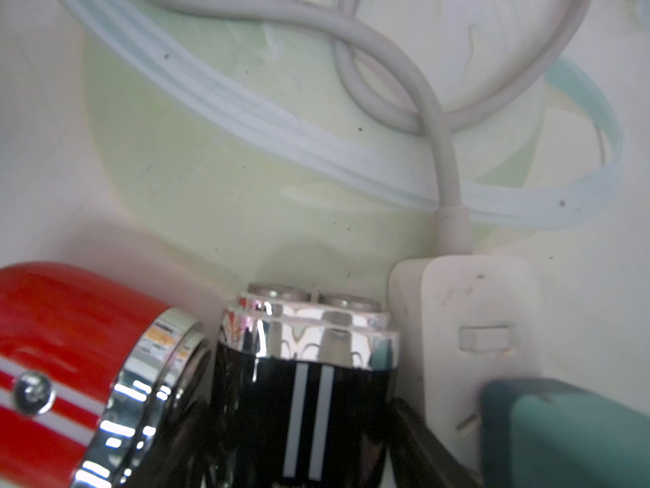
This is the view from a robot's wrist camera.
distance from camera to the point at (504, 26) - 13.4 cm
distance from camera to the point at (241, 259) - 10.3 cm
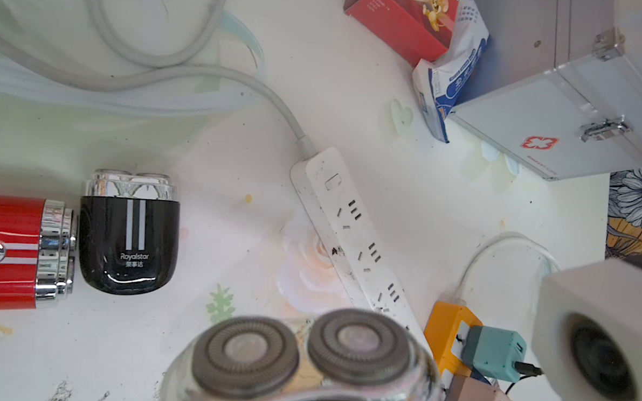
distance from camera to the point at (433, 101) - 37.5 cm
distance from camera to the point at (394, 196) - 38.1 cm
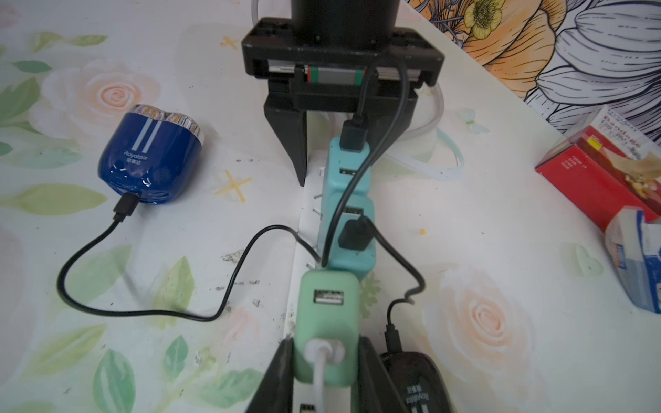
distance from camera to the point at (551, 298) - 22.0 cm
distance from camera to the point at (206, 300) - 15.9 cm
